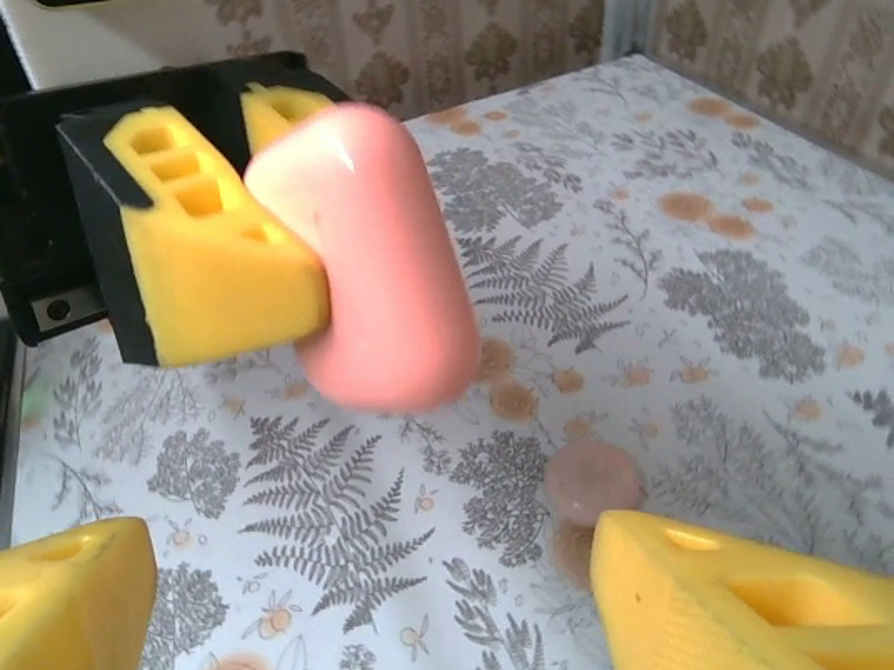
Which side of the image, left or right, is nearer to the pink round disc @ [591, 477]?
Answer: right
Is the pink round disc closer to the image's left edge than to its right edge?
Answer: no
